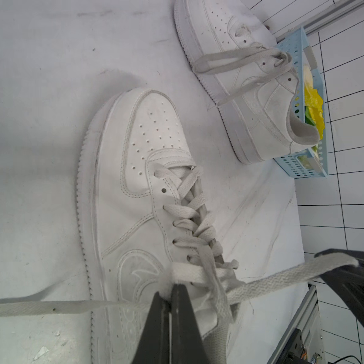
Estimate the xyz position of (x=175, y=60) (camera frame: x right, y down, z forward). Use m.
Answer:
(-0.011, -0.156, 0.282)

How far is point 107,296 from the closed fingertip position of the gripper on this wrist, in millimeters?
74

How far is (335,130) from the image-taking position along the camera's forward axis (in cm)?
60.7

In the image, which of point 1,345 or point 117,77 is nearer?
point 1,345

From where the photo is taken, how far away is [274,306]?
0.459 meters

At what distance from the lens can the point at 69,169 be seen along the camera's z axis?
16.6 centimetres

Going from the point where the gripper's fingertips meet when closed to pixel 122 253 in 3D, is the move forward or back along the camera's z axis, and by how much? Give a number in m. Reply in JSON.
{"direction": "forward", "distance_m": 0.049}

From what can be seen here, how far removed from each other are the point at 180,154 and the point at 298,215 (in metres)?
0.585

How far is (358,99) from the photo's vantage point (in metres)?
0.573

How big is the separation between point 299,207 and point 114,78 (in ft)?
2.162

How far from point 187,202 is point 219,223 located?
175 mm

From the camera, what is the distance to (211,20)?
26.7 cm

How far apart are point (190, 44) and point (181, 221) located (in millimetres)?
244

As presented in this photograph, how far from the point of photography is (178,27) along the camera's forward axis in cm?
28.1

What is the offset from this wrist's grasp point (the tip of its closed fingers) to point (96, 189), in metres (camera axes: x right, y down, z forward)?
(-0.055, -0.045, 0.058)

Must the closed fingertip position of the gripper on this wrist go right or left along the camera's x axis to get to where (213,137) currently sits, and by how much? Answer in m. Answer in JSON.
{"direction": "right", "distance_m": 0.059}

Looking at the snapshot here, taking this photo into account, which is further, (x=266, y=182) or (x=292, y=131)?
(x=266, y=182)

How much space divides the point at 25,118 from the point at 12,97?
16mm

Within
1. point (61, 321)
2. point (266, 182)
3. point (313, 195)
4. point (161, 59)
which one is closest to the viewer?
point (61, 321)

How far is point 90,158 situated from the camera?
0.523 feet

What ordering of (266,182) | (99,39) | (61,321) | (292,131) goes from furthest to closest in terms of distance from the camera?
1. (266,182)
2. (292,131)
3. (99,39)
4. (61,321)

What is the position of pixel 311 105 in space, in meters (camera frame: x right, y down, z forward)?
(0.268, -0.150, 0.465)

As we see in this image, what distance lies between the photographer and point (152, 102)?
0.585 feet

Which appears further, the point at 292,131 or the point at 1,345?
the point at 292,131

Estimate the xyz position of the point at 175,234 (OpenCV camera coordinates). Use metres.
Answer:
(-0.005, 0.036, 0.149)

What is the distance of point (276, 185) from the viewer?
20.69 inches

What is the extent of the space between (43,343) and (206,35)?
0.349 metres
